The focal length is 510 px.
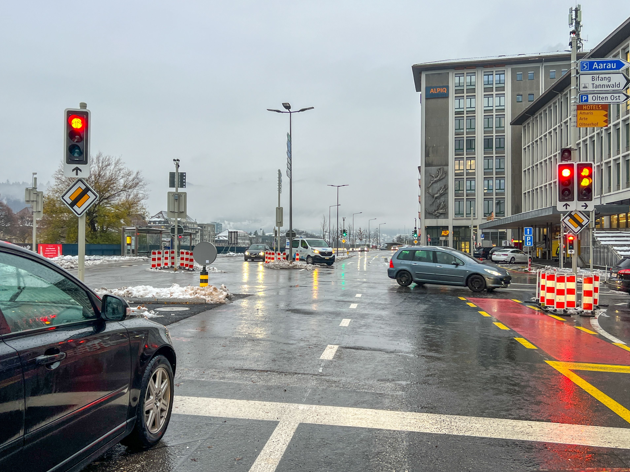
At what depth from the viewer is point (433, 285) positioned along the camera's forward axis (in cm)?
2013

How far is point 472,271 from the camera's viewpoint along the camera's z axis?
1708 centimetres

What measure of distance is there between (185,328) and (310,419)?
521 cm

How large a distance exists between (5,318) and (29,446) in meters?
0.62

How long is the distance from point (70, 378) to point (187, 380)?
3037 millimetres

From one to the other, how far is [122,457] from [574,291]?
11521mm

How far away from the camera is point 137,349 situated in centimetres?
355

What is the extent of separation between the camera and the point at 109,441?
10.4ft

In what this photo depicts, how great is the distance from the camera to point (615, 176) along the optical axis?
45040mm

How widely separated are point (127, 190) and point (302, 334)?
174 ft

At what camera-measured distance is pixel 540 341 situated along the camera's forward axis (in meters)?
8.37

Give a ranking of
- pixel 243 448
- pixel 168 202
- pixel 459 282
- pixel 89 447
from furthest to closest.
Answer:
pixel 168 202, pixel 459 282, pixel 243 448, pixel 89 447

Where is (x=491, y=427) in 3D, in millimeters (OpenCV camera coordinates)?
(1472, 1605, 4282)

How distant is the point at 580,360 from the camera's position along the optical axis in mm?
7027

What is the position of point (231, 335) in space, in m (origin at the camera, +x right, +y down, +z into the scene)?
(-1.38, 1.66, 8.50)

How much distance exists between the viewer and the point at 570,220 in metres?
15.4

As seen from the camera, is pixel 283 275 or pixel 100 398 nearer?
pixel 100 398

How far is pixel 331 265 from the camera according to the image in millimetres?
36843

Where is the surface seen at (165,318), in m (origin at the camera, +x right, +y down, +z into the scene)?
(-2.97, 1.64, 10.20)

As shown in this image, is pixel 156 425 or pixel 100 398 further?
pixel 156 425

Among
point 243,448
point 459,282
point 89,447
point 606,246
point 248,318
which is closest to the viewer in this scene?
point 89,447

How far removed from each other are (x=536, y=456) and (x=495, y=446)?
0.29m

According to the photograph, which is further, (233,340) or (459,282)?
(459,282)
